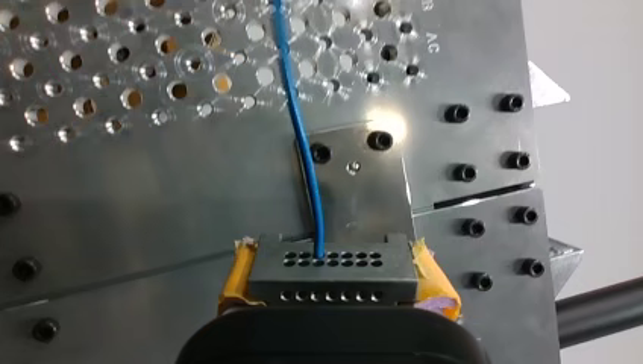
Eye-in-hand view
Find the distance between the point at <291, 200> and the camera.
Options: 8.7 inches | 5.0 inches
8.7 inches
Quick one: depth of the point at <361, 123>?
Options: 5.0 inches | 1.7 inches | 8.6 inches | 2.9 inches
8.6 inches
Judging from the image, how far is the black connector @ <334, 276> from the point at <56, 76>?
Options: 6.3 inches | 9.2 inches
6.3 inches
